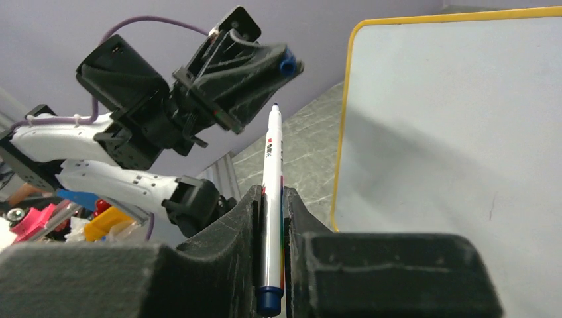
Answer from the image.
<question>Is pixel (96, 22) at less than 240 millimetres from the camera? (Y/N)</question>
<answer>N</answer>
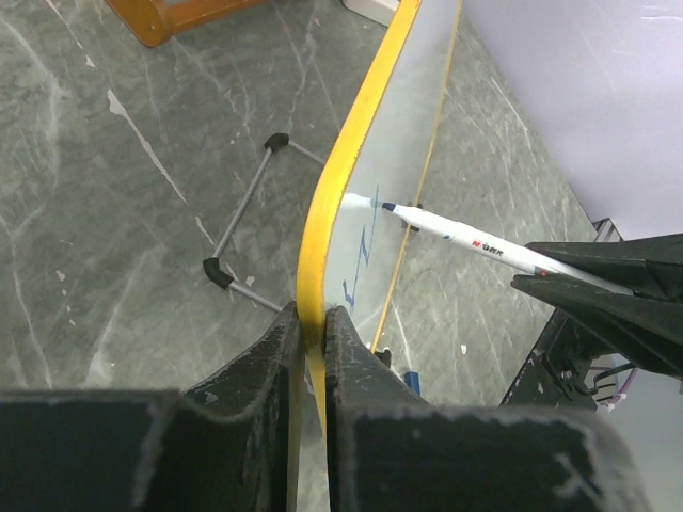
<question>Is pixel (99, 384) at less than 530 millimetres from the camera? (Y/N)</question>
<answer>Y</answer>
